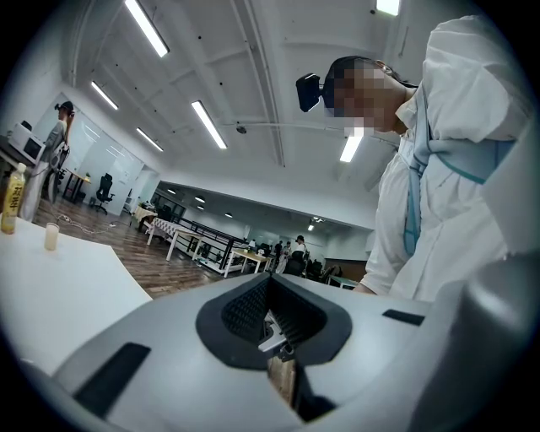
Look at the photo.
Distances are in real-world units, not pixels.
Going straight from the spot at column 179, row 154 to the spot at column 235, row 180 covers 3.4 metres.
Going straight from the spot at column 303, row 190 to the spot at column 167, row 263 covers 3.5 metres.
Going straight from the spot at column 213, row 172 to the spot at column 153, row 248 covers 2.8 metres.
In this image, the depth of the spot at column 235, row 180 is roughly 3.7 metres.
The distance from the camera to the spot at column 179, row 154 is 4.5 metres.
